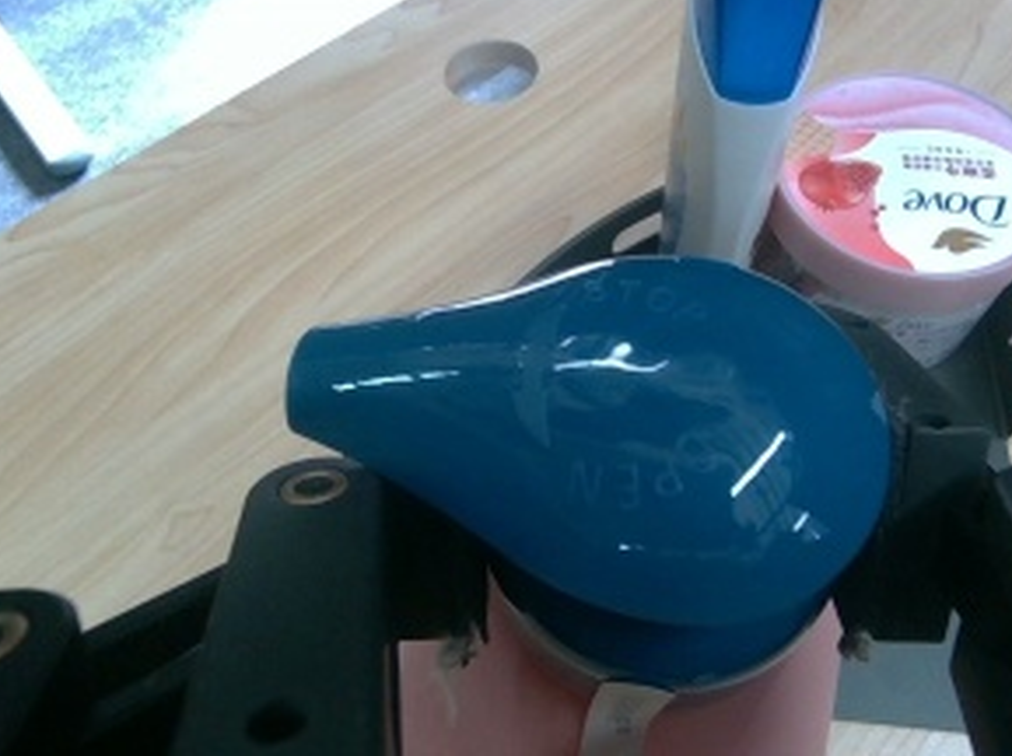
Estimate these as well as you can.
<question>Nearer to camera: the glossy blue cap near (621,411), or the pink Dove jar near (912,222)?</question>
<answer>The glossy blue cap is in front.</answer>
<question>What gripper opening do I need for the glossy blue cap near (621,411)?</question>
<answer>It measures about 4.4 cm.</answer>
